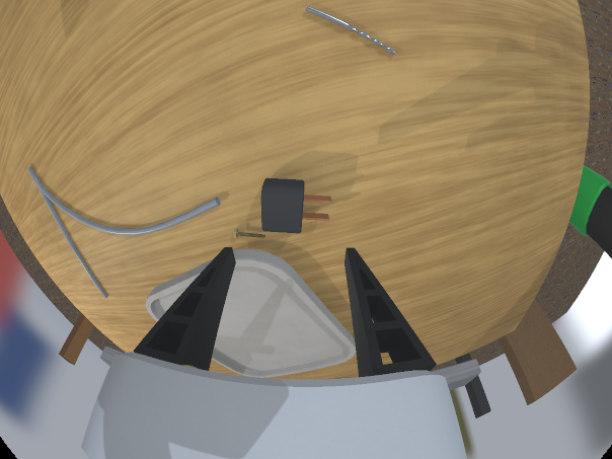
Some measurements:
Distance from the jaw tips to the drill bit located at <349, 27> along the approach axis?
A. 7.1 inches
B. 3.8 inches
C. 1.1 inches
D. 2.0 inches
D.
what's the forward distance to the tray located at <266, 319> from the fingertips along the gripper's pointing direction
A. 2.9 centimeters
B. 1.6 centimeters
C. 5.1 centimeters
C.
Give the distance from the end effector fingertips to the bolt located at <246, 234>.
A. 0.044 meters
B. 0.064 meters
B.
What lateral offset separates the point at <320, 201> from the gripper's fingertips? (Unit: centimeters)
1.7 centimeters right
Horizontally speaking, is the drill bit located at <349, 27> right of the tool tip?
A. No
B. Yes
B.
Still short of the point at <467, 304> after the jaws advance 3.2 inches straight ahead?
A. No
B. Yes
A.
